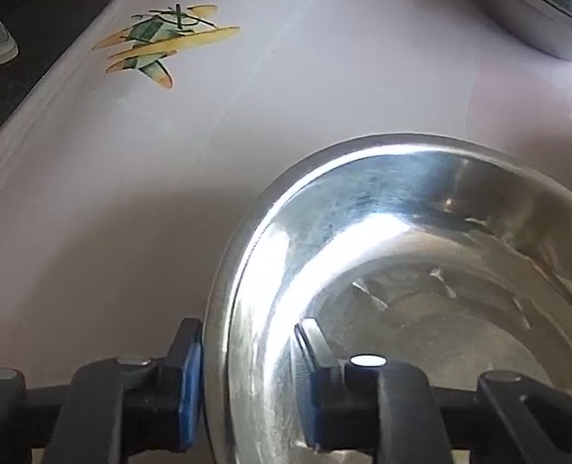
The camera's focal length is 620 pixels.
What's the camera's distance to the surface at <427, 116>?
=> 29.4 cm
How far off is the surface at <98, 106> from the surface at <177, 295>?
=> 8.8 cm
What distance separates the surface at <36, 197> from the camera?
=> 19.9 cm
